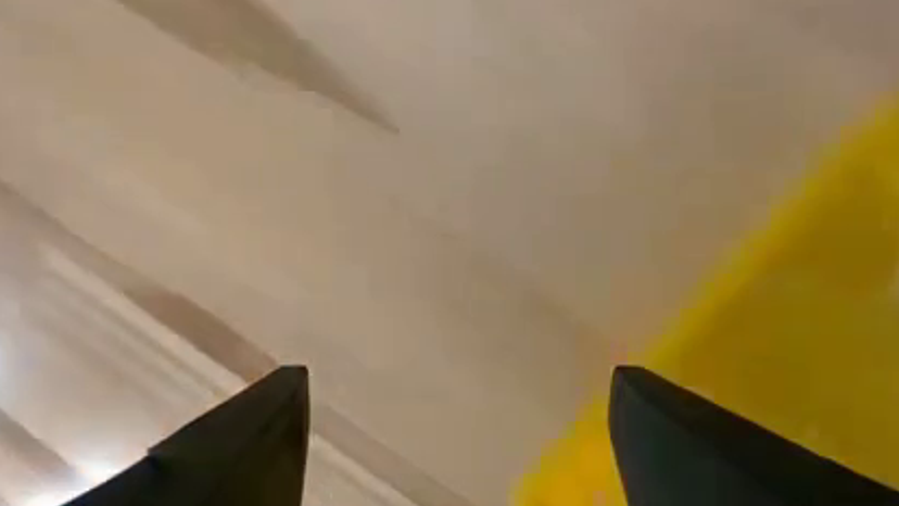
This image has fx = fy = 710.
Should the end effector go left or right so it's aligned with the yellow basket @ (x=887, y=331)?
right
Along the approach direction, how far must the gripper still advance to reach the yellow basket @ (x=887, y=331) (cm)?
5.0
